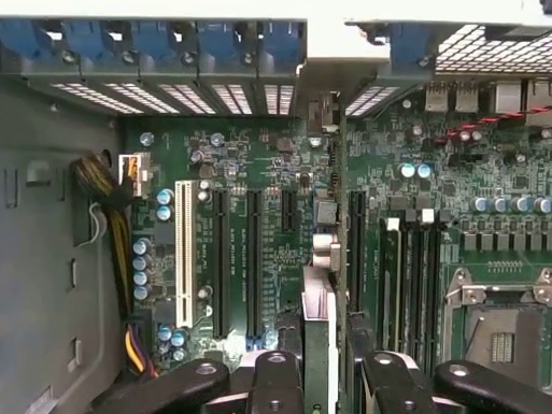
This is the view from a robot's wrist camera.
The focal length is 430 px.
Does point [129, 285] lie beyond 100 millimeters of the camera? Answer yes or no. Yes.
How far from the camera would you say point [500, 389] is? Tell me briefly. The camera is separated from point [500, 389] by 90 millimeters.
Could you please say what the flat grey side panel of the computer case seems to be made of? Painted metal
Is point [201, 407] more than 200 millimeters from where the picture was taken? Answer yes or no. No.
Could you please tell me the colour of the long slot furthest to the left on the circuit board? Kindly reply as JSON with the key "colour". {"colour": "cream"}
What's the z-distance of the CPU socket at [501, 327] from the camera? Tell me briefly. Along the camera's viewing axis, the CPU socket at [501, 327] is 261 millimeters out.
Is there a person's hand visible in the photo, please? No, there is no person's hand visible in the photo.
